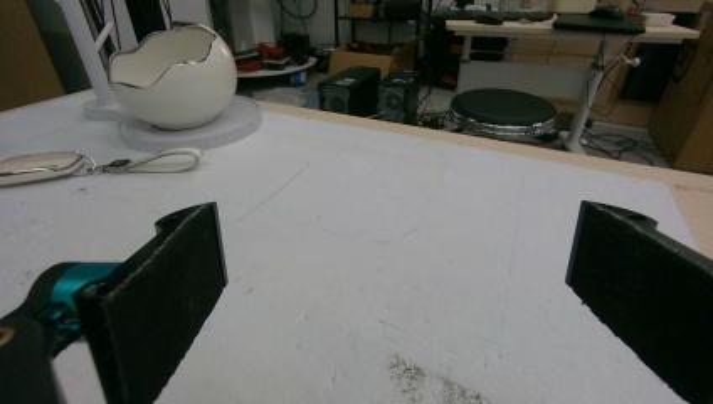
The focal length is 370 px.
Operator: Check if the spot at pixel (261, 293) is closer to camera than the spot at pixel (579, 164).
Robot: Yes
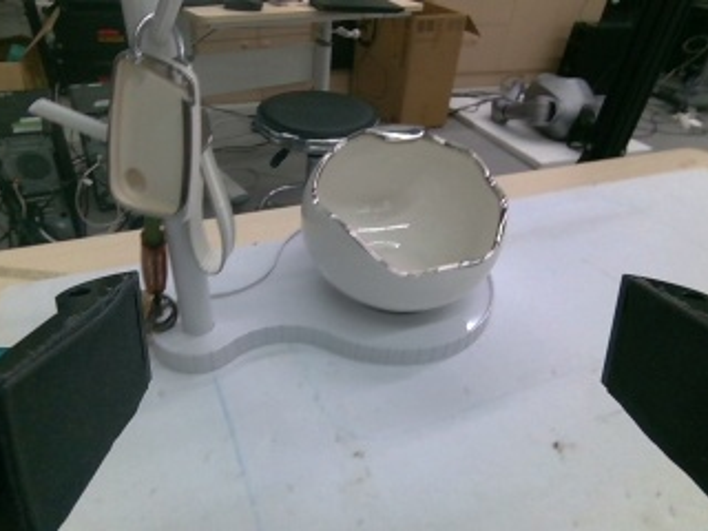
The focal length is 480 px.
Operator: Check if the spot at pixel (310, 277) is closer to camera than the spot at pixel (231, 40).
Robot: Yes
